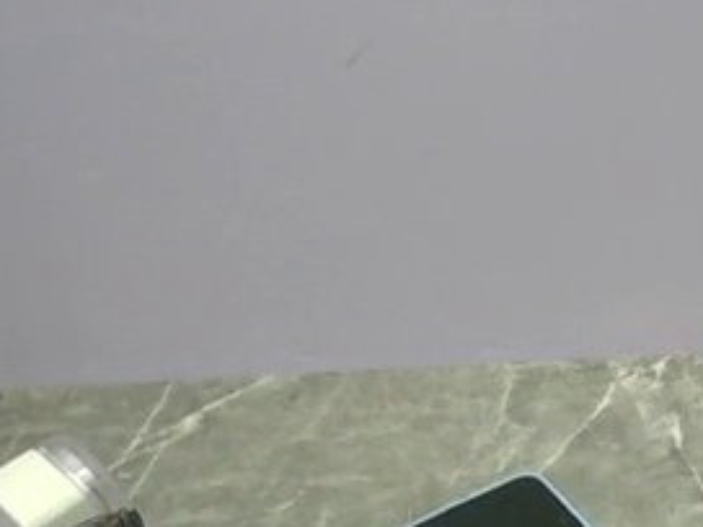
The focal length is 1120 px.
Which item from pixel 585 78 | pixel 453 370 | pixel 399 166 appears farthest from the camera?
pixel 453 370

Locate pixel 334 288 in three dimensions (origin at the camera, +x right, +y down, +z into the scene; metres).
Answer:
(-0.009, 0.017, 0.731)

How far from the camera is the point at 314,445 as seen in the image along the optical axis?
2.299ft

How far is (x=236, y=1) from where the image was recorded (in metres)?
0.64

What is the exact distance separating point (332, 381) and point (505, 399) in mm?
117

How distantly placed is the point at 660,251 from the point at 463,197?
5.09 inches

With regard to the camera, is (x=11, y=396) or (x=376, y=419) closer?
(x=376, y=419)

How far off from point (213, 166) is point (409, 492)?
0.740ft

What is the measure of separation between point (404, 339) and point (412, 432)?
7.4cm

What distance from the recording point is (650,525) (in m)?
0.61

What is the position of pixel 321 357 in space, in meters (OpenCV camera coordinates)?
(-0.018, 0.065, 0.763)

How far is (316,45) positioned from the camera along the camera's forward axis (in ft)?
2.12

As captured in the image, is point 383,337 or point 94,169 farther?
point 383,337

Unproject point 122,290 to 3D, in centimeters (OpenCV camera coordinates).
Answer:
(-14.4, 2.0, 75.0)

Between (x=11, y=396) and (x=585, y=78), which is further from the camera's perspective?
(x=11, y=396)

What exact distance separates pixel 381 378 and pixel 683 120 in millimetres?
256

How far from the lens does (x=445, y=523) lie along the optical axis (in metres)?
0.62

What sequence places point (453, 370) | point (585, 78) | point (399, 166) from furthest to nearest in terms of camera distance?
1. point (453, 370)
2. point (399, 166)
3. point (585, 78)

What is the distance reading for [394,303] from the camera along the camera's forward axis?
2.406ft

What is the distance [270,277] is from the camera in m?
0.73

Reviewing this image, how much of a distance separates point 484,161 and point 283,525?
0.24m

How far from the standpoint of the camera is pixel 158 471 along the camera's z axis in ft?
2.30

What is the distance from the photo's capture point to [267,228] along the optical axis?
28.06 inches
